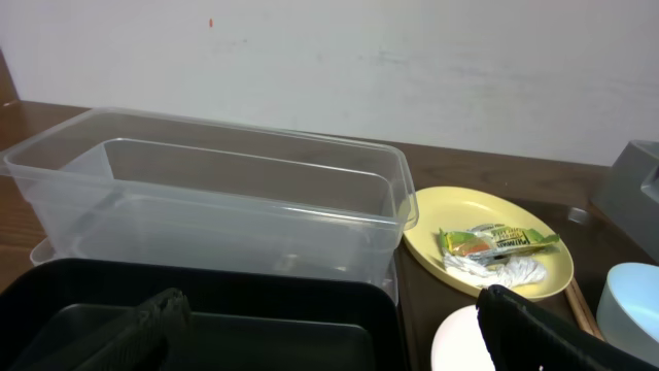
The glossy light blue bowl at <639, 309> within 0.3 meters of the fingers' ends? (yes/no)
no
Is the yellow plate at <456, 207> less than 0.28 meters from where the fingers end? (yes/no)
no
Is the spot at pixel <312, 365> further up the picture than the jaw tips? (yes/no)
no
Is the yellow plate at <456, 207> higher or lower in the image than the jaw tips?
higher
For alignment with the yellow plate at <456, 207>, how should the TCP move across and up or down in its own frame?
0.161 meters right, 0.142 meters down
